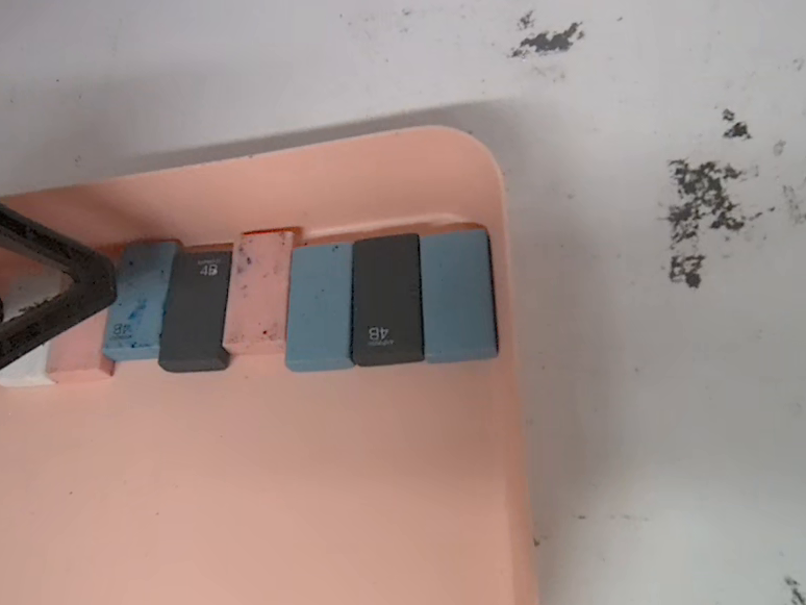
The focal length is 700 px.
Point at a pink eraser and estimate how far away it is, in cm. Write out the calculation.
Pixel: (257, 296)
Edge pixels: (251, 353), (268, 231)
Apparent span = sqrt((268 - 251)**2 + (353 - 231)**2) = 123 px
True span ~ 4.6 cm
Depth = focal length * true span / apparent span = 700 * 4.6 / 123 = 26.2 cm
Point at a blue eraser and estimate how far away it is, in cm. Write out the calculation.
Pixel: (458, 300)
Edge pixels: (451, 231), (462, 360)
Apparent span = sqrt((462 - 451)**2 + (360 - 231)**2) = 129 px
True span ~ 4.5 cm
Depth = focal length * true span / apparent span = 700 * 4.5 / 129 = 24.4 cm
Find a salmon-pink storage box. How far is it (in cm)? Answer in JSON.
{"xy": [201, 569], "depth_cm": 25.0}
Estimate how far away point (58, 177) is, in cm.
32.1
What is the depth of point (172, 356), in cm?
26.5
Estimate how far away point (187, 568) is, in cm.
25.1
